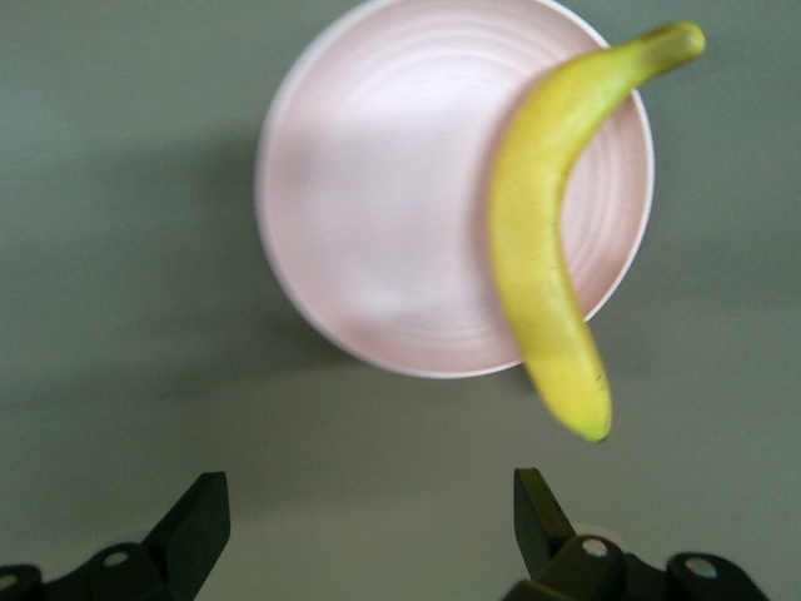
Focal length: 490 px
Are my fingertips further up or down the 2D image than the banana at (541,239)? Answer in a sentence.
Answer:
The fingertips are further down in the 2D image.
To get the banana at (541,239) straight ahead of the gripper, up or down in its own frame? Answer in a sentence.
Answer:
In the gripper frame, pointing straight at the banana at (541,239) requires the gripper to move up.
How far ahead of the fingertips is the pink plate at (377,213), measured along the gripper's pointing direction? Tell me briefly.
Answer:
Roughly 4.5 inches.
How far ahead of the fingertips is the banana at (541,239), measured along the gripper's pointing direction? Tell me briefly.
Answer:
Roughly 3.3 inches.
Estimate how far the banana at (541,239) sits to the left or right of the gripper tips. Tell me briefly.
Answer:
3.1 inches to the right, approximately.
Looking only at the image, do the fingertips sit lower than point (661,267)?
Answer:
Yes.
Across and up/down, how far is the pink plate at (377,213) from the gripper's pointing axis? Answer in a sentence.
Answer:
It's 0.1 inches to the left and 3.8 inches up.
